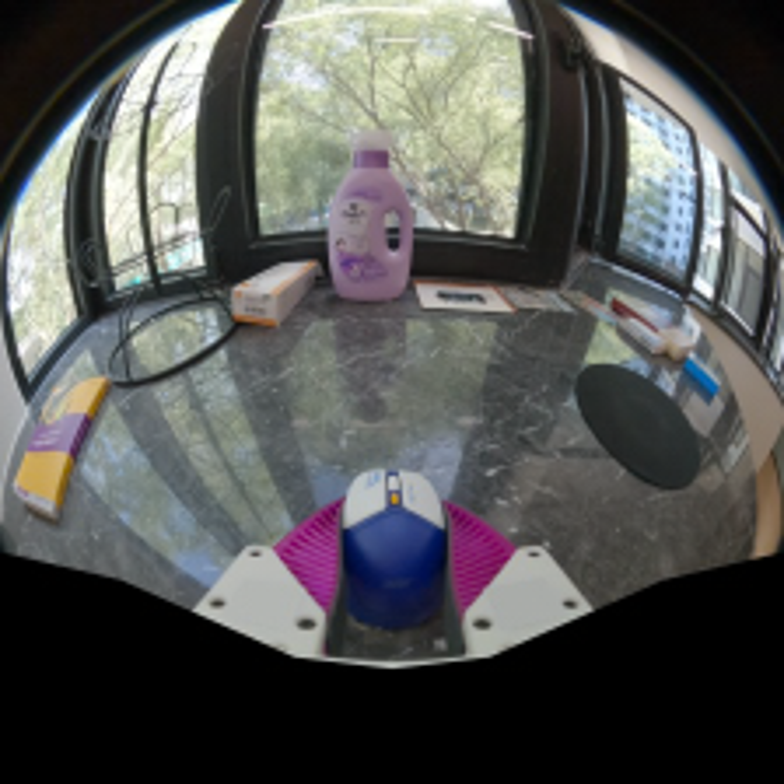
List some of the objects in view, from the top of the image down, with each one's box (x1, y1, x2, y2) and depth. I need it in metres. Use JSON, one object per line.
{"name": "purple detergent bottle", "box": [329, 130, 413, 301], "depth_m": 0.427}
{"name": "white and orange box", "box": [231, 259, 322, 326], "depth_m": 0.375}
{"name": "white card", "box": [413, 280, 514, 312], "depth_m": 0.488}

